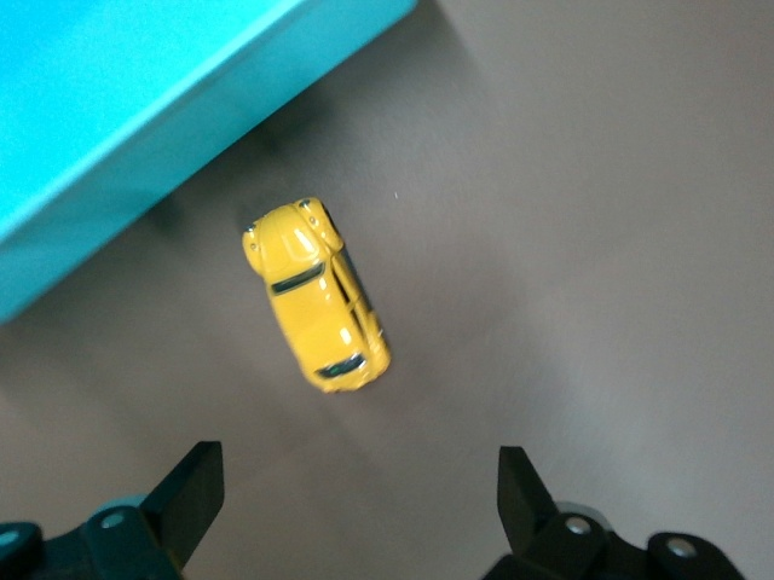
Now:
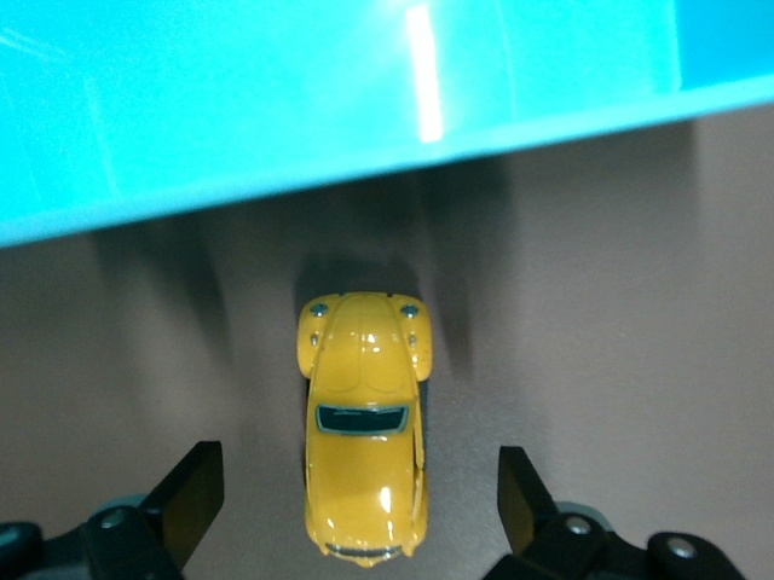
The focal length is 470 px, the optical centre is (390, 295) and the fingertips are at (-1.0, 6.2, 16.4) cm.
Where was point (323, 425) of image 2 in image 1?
[277, 292]
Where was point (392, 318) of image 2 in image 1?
[294, 212]
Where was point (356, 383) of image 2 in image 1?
[288, 261]
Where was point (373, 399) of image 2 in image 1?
[301, 266]
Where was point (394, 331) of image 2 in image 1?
[299, 219]
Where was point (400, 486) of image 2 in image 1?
[338, 309]
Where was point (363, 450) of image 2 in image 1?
[303, 294]
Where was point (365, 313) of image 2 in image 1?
[277, 216]
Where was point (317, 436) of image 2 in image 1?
[274, 301]
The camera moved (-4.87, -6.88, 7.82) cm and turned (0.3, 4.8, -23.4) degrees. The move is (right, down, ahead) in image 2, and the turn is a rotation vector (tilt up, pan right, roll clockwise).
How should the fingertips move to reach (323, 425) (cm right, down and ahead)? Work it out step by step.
Same point in image 1: (277, 292)
Lens distortion: small
Without the rotation = (277, 292) rotated by (-0.3, -4.8, 23.4) degrees = (246, 241)
Shift in y = 241 - 425 = -184 px
Pixels from centre = 241 - 295 = -54 px
Depth = (focal length · move down - pixels from centre · move ahead) / shift = (470 · (-6.88) - (-54) · 7.82) / (-184) = (-3233.6 - (-422.28)) / (-184) = -2811.32 / (-184) = 15.3 cm
Right of the camera = (x - centre x) · depth / focal length = (323 - 390) · 15.3 / 470 = -2.2 cm
Down from the camera = (y - centre y) · depth / focal length = (425 - 295) · 15.3 / 470 = 4.2 cm
Offset = (right, down, depth) - fingertips = (-2.2, 4.2, 15.3) - (-1.0, 6.2, 16.4) = (-1.2, -2.0, -1.1) cm
Is that point where the fingertips would close? no
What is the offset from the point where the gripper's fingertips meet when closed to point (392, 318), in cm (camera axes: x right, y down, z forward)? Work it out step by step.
Same point in image 1: (294, 212)
Lens distortion: small
Without the rotation = (294, 212) rotated by (-0.3, -4.8, 23.4) degrees = (295, 173)
Shift in y = 173 - 318 = -145 px
Pixels from centre = 173 - 295 = -122 px
Depth = (focal length · move down - pixels from centre · move ahead) / shift = (470 · (-6.88) - (-122) · 7.82) / (-145) = (-3233.6 - (-954.04)) / (-145) = -2279.56 / (-145) = 15.7 cm
Right of the camera = (x - centre x) · depth / focal length = (392 - 390) · 15.7 / 470 = 0.1 cm
Down from the camera = (y - centre y) · depth / focal length = (318 - 295) · 15.7 / 470 = 0.8 cm
Offset = (right, down, depth) - fingertips = (0.1, 0.8, 15.7) - (-1.0, 6.2, 16.4) = (1.1, -5.4, -0.7) cm
Is that point where the fingertips would close? no
